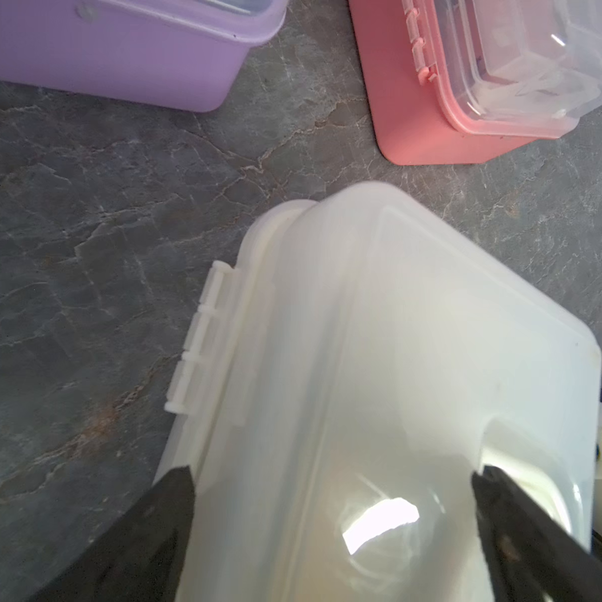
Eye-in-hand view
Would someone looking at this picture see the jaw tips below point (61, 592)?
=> No.
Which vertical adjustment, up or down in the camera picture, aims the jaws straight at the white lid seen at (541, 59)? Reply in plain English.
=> Up, toward the white lid seen at (541, 59).
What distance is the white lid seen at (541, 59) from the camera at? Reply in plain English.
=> Depth: 177 mm.
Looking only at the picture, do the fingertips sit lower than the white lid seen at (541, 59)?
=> Yes.
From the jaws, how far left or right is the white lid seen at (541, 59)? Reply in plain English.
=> 113 mm right, roughly.
